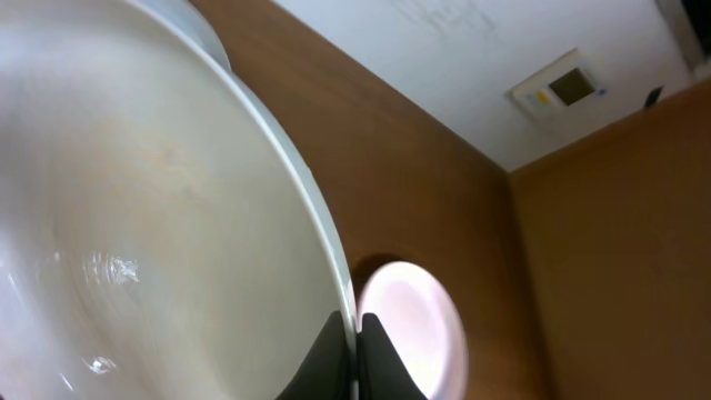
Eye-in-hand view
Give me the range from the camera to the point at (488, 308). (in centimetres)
Approximately 58.5 centimetres.

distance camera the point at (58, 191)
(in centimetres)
Close to 13.1 centimetres.

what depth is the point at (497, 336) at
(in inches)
Roughly 22.5 inches.

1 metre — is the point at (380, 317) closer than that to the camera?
Yep

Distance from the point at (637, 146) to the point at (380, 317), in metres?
Around 0.612 metres.

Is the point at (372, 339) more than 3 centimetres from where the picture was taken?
Yep

